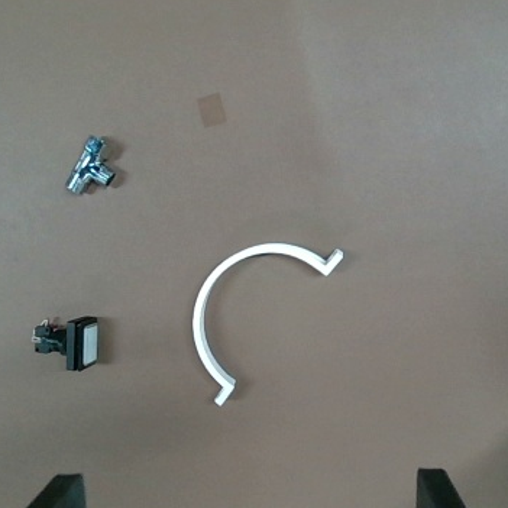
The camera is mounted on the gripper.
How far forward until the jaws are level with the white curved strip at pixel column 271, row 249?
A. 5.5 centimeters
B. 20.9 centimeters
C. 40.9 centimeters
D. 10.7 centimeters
C. 40.9 centimeters
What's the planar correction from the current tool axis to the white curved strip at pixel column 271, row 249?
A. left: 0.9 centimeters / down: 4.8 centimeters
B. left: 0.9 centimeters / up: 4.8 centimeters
B. left: 0.9 centimeters / up: 4.8 centimeters
